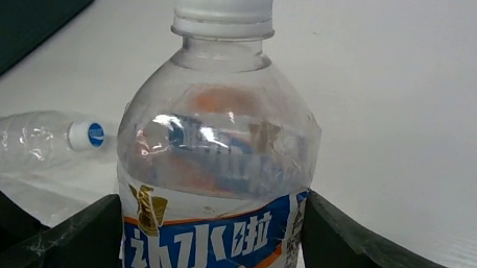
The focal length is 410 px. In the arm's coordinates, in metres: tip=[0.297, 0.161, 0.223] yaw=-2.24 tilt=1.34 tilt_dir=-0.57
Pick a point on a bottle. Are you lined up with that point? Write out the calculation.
Bottle: at (217, 141)
Spot straight below the gripper: (210, 202)
Gap right in the image ~ 0.015 m
Gap up in the image ~ 0.008 m
Image right, in the arm's axes = (cos(yaw), sin(yaw)) = (cos(-2.24), sin(-2.24)) = (-0.620, -0.784)
Image up, in the arm's axes = (-sin(yaw), cos(yaw)) = (0.784, -0.620)
Move = gap right * image right + gap up * image up = 0.015 * (-0.620, -0.784) + 0.008 * (0.784, -0.620) = (-0.003, -0.017) m
Goal = tip + move = (0.297, 0.161) + (-0.003, -0.017) = (0.294, 0.144) m
Length of the move = sqrt((-0.003)**2 + (-0.017)**2) = 0.017 m
Lined up (within 0.02 m)? 0.017 < 0.02, so yes
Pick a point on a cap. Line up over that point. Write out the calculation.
Cap: at (221, 2)
Spot straight below the gripper: (210, 202)
Gap right in the image ~ 0.025 m
Gap up in the image ~ 0.044 m
Image right, in the arm's axes = (cos(yaw), sin(yaw)) = (cos(-2.24), sin(-2.24)) = (-0.620, -0.784)
Image up, in the arm's axes = (-sin(yaw), cos(yaw)) = (0.784, -0.620)
Move = gap right * image right + gap up * image up = 0.025 * (-0.620, -0.784) + 0.044 * (0.784, -0.620) = (0.019, -0.047) m
Goal = tip + move = (0.297, 0.161) + (0.019, -0.047) = (0.316, 0.114) m
Length of the move = sqrt(0.019**2 + (-0.047)**2) = 0.051 m
Lined up to begin with (within 0.02 m)? 0.051 >= 0.02, so no
